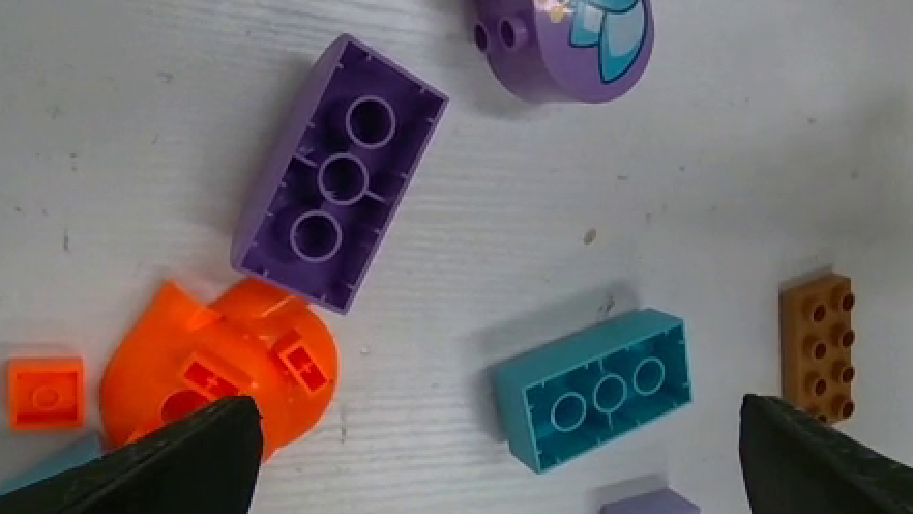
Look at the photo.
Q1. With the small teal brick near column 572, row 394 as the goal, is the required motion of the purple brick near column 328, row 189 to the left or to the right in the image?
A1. Right.

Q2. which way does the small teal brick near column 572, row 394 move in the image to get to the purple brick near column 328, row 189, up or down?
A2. Up.

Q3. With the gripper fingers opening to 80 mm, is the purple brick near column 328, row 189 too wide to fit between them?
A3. No.

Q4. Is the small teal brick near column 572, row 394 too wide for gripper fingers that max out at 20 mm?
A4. Yes.

